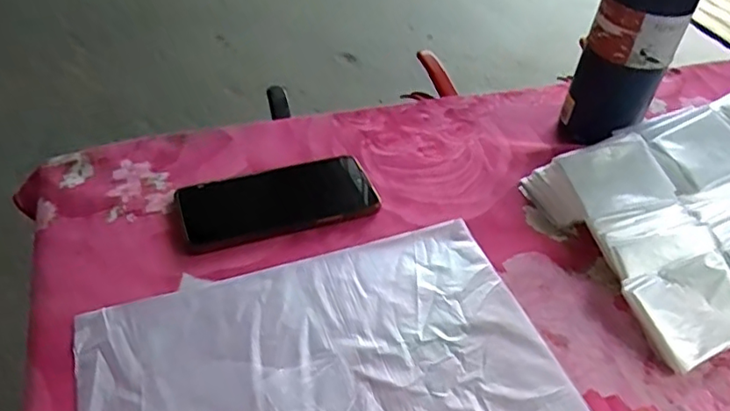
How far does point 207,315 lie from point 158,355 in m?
0.041

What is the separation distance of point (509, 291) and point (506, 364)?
0.062 m

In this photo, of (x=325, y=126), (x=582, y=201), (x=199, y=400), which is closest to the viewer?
(x=199, y=400)

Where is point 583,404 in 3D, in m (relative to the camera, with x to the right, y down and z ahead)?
(0.142, 0.129, 0.390)

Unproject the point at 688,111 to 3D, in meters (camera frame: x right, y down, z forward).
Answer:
(0.303, -0.088, 0.563)

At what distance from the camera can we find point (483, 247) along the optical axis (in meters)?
0.485

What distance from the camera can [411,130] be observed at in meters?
0.591

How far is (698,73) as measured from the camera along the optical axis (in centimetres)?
71.6

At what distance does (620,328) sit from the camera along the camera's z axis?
1.428 feet

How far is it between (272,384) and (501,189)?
269 mm

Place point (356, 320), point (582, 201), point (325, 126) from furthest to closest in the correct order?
point (325, 126)
point (582, 201)
point (356, 320)

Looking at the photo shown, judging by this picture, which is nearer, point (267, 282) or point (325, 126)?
point (267, 282)

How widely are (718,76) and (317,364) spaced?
614mm

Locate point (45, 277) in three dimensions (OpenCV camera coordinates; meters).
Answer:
(-0.237, 0.054, 0.445)

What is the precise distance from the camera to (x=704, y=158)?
0.525 meters

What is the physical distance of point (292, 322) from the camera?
42.4 cm

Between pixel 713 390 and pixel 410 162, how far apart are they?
29.6 cm

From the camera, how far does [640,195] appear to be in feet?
1.632

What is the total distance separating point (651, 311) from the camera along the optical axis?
1.372ft

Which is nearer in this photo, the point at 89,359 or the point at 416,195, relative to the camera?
the point at 89,359

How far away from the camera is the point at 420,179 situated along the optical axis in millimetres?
541

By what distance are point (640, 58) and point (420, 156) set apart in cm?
20.9

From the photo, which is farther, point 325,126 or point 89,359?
point 325,126
